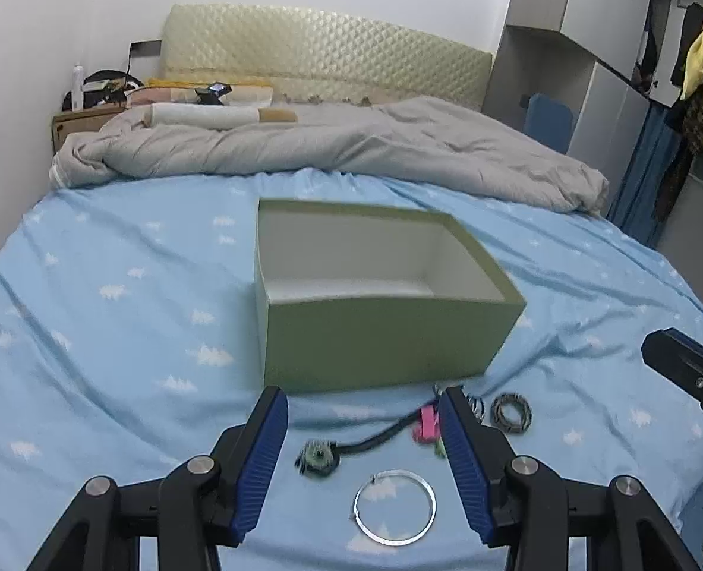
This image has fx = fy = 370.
Camera distance of the round pendant at 317,456? Roughly is fine. Answer in a sentence. Answer: The distance between the lens and the round pendant at 317,456 is 27 cm.
How much farther from the viewer is the cream headboard at 321,55 than the green box at 382,334? Roughly is fine. Answer in a sentence. Answer: Compared with the green box at 382,334, the cream headboard at 321,55 is farther from the lens by 128 cm.
For this image, determine the depth of pixel 379,43. Roughly is fine. Tell me briefly. Answer: Pixel 379,43 sits 160 cm from the camera.
Estimate depth: pixel 82,231. Roughly is fine. Tell me briefly. Answer: Pixel 82,231 lies at roughly 47 cm from the camera.
Answer this for the image: the grey duvet at 321,144 closer to the camera than pixel 645,155? Yes or no? Answer: yes
Which of these two is further from the camera: pixel 83,268, pixel 363,407? Answer in a sentence. Answer: Of pixel 83,268 and pixel 363,407, the camera is farther from pixel 83,268.
